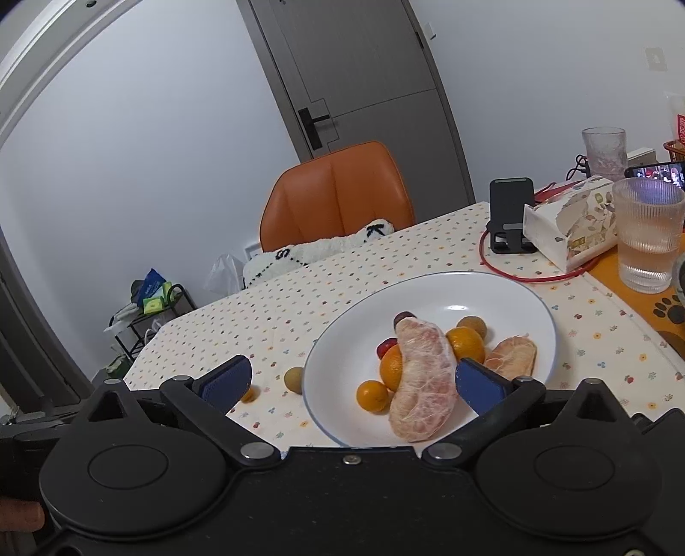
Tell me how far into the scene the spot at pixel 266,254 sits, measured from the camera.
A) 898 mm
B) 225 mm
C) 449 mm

A

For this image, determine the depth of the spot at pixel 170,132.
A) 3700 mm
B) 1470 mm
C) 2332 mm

B

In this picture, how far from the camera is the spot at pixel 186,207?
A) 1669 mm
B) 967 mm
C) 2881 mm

A

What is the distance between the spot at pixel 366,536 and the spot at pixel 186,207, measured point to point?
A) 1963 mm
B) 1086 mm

A

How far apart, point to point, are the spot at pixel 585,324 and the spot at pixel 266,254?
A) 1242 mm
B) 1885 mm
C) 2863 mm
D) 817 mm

D

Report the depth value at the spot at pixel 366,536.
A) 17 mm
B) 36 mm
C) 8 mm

B

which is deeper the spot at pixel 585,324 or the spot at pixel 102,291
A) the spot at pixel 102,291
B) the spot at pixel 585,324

A

